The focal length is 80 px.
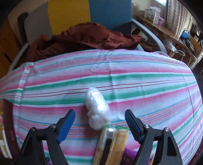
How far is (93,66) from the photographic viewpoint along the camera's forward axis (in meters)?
0.199

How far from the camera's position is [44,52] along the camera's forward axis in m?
0.269

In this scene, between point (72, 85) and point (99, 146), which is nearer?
point (99, 146)

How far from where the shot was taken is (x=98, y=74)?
0.615 ft

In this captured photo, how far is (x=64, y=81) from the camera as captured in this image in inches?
7.20

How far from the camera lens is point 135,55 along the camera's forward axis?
0.707 feet

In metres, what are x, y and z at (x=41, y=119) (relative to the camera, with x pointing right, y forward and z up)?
(-0.143, 0.140, -0.075)

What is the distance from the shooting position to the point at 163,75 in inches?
7.17

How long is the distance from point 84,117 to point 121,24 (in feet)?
2.460

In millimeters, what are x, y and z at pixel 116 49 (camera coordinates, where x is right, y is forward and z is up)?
(55, 230, 127)

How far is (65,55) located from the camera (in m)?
0.227

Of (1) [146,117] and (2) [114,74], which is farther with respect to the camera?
(2) [114,74]

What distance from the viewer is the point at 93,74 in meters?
0.187

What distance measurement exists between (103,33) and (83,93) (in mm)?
280

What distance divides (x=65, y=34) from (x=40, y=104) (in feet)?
1.009

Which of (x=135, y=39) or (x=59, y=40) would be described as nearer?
(x=59, y=40)

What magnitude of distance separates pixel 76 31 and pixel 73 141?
0.389m
